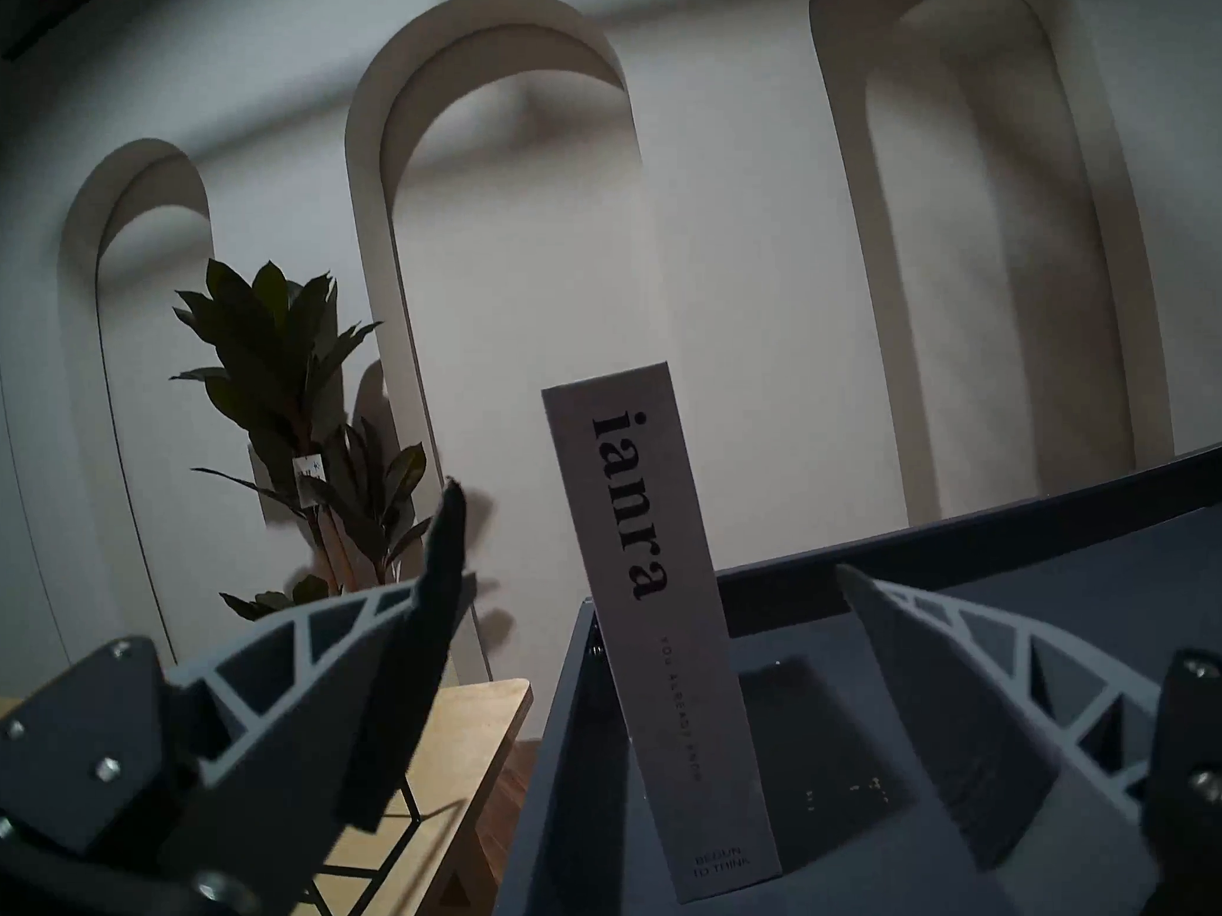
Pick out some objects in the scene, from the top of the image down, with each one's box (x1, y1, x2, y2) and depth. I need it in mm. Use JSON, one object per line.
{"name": "green potted plant", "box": [174, 260, 429, 620], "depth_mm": 1252}
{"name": "white rectangular box", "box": [543, 364, 781, 902], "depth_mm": 204}

